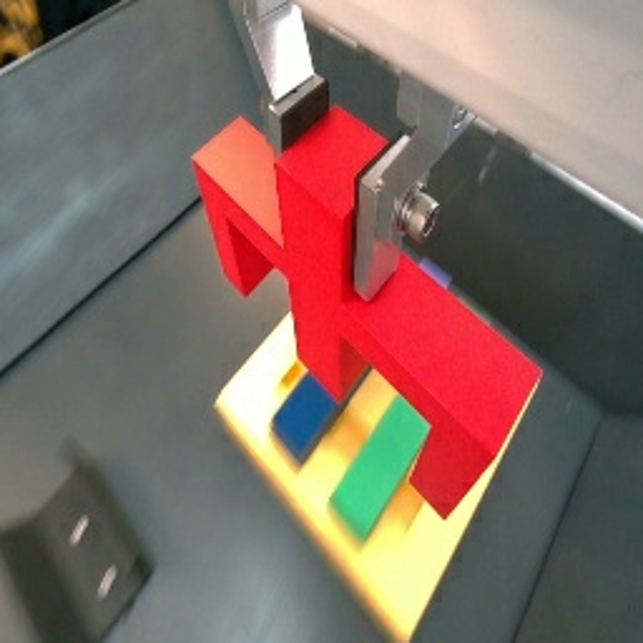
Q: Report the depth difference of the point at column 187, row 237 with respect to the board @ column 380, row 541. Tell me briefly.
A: 21.5 cm behind.
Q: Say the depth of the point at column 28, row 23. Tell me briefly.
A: Depth: 63.6 cm.
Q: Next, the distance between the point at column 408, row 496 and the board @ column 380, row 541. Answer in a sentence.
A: That's roughly 3.9 cm.
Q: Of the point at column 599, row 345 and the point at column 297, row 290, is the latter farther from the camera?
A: No.
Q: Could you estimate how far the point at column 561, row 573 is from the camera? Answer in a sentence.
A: It's 34.9 cm away.
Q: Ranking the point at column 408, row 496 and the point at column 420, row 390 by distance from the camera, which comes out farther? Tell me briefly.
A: The point at column 408, row 496, by depth.
